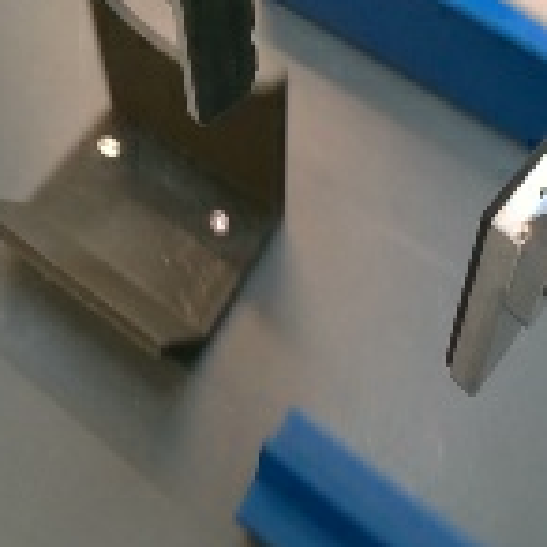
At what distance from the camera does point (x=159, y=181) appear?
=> 33.3 centimetres
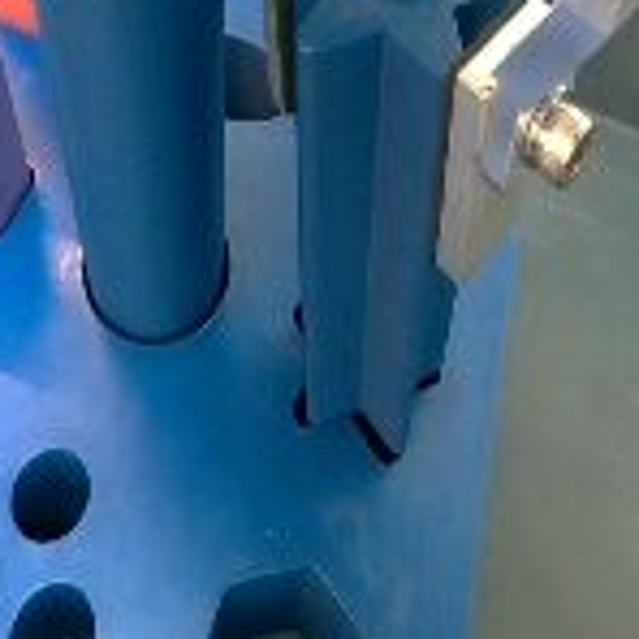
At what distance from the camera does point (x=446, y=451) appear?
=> 19.3 centimetres
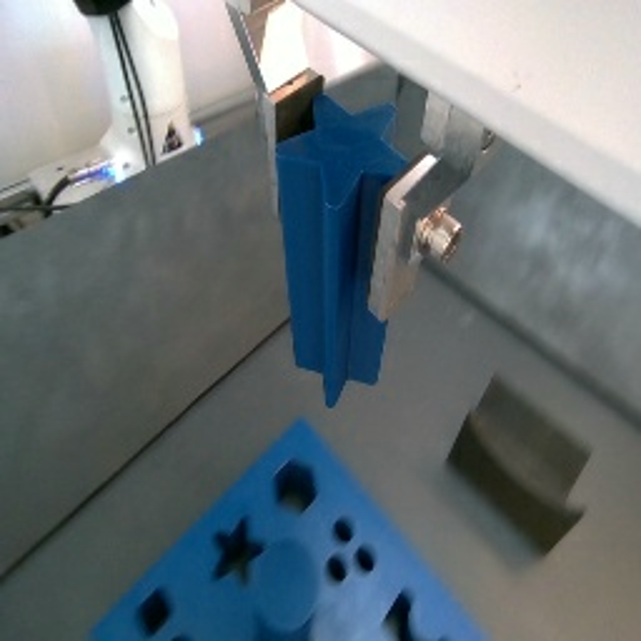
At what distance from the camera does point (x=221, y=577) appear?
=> 34.7 centimetres
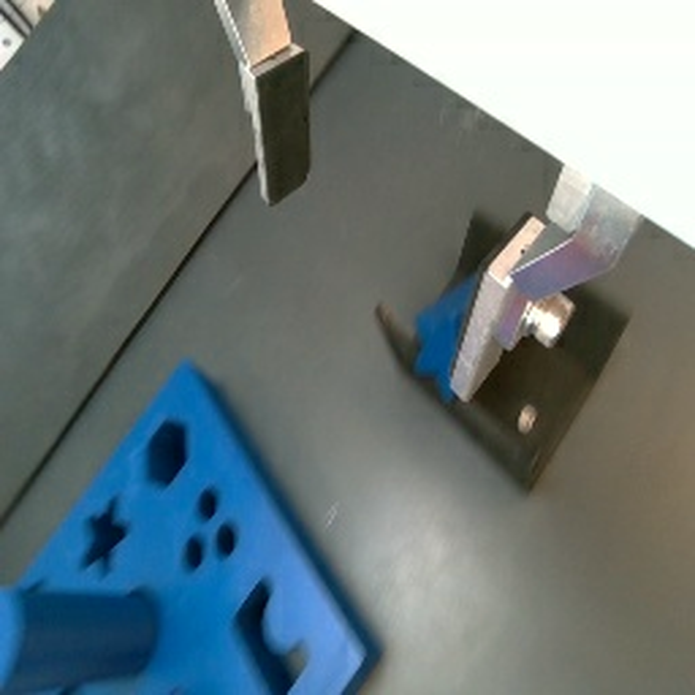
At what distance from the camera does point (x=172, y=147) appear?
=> 44.6 centimetres
